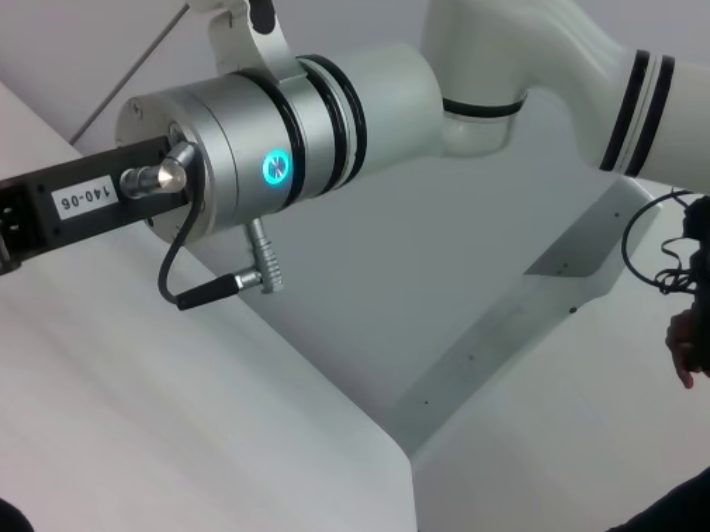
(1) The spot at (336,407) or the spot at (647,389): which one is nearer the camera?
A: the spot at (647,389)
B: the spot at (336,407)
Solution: B
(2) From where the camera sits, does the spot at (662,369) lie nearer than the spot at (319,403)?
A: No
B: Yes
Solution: A
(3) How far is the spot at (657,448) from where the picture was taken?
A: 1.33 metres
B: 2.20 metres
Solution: B
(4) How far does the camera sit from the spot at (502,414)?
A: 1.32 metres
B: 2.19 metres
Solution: B
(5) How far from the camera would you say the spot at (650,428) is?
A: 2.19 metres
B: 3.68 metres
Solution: A
